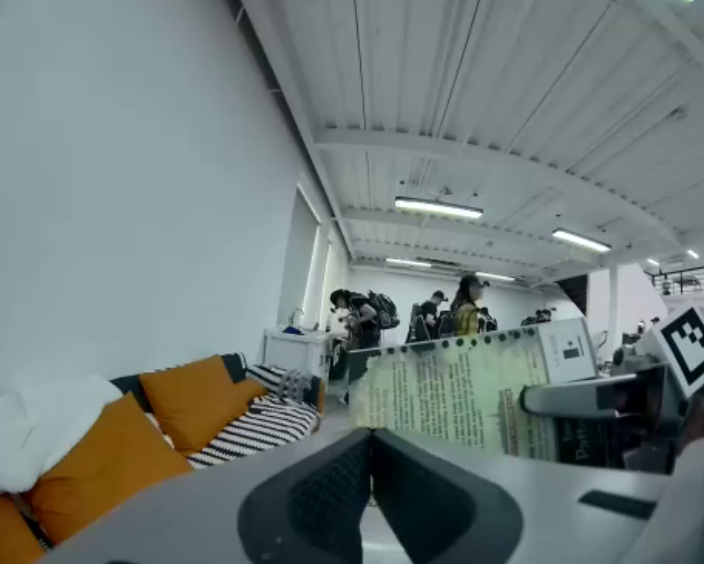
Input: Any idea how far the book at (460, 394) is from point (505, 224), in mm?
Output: Best guess: 4491mm.
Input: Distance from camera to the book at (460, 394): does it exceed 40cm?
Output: No
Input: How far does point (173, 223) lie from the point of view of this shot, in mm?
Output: Depth: 992mm.
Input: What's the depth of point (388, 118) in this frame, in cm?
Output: About 205.1cm from the camera.
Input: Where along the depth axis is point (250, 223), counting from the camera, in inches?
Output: The depth is 67.6in.
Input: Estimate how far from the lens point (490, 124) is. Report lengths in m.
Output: The camera is 1.805m from point (490, 124).
